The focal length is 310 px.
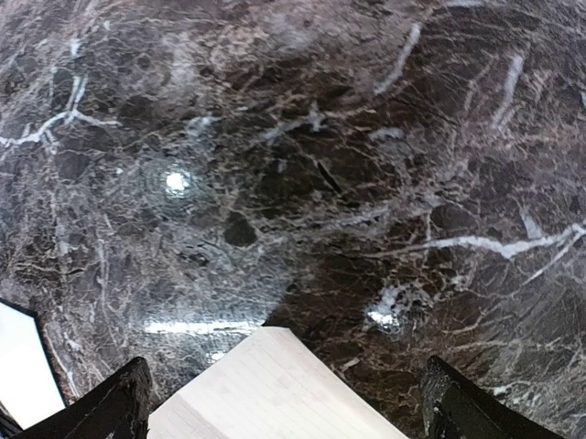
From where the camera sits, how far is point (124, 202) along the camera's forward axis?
161mm

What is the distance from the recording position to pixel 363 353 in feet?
0.475

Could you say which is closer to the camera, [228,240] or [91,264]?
[228,240]

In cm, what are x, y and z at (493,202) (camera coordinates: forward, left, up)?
(12.1, -9.5, 0.8)

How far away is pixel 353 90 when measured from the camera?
0.418ft

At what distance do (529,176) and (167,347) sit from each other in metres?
0.217

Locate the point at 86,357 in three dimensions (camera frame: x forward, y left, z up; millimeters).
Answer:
(192, 152, -105)

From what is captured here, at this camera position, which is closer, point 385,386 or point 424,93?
point 424,93

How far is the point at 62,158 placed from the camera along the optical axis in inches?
6.62

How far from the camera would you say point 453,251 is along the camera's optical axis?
5.06 inches

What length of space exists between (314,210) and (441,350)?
9.6cm

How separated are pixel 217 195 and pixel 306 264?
0.053 m

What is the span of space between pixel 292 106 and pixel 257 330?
0.364ft

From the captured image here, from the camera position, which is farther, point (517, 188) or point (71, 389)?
point (71, 389)

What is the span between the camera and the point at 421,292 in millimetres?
134

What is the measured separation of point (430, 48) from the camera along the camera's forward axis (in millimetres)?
117

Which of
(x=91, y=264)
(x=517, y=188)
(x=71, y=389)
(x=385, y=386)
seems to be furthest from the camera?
(x=71, y=389)

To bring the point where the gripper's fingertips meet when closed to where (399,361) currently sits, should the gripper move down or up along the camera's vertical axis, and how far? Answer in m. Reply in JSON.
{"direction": "down", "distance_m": 0.020}

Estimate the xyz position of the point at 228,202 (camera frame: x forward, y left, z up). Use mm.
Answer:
(147, 27, 8)

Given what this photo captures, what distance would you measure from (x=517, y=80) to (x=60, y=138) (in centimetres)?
26.4

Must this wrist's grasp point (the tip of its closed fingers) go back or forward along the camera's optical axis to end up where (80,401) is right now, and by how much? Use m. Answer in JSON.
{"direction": "back", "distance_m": 0.032}

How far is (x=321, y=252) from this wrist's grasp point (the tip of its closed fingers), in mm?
63

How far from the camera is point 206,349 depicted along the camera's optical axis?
0.164 m

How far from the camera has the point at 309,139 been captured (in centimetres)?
13.5

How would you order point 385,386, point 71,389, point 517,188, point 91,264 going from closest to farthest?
point 517,188 < point 385,386 < point 91,264 < point 71,389

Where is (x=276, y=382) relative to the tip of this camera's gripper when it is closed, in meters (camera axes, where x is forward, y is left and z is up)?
(0.064, 0.005, -0.038)

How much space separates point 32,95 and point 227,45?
0.164 meters
